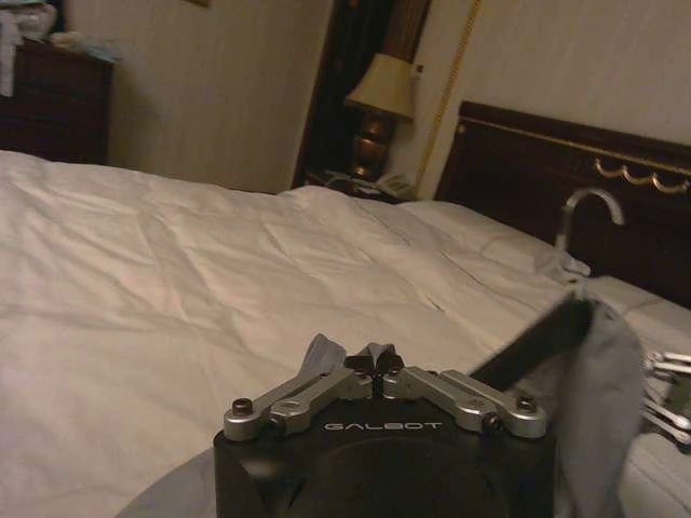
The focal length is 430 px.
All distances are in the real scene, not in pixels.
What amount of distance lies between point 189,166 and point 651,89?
307.8 cm

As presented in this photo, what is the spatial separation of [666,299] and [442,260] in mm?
994

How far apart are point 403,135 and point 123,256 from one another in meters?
2.259

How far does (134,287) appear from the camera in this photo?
759mm

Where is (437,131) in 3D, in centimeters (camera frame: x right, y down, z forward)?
(54.7, -80.1, 256.0)

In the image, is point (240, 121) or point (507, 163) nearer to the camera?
point (507, 163)

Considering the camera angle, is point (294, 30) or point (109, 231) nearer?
point (109, 231)

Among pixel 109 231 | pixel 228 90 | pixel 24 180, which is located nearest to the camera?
pixel 109 231

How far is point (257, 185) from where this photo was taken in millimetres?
3862

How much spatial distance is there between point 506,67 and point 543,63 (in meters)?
0.205

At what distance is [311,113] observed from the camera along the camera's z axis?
12.174 ft

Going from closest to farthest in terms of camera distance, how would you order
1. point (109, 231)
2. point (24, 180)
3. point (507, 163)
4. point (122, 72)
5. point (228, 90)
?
point (109, 231), point (24, 180), point (507, 163), point (122, 72), point (228, 90)

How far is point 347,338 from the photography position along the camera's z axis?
0.803 meters

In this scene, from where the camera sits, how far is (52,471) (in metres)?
0.420

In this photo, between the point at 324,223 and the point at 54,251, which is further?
the point at 324,223

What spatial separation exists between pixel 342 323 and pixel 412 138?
2.133 meters

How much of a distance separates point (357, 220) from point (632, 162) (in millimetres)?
1130

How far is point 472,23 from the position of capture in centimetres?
235.7

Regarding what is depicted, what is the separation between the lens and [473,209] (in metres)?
2.285

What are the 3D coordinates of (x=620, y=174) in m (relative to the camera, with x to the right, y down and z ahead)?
(1.103, -0.362, 1.702)

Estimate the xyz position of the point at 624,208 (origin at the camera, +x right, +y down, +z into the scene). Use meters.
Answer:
(1.112, -0.220, 1.690)

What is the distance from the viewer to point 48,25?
7.667ft

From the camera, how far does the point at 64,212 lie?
1.001m
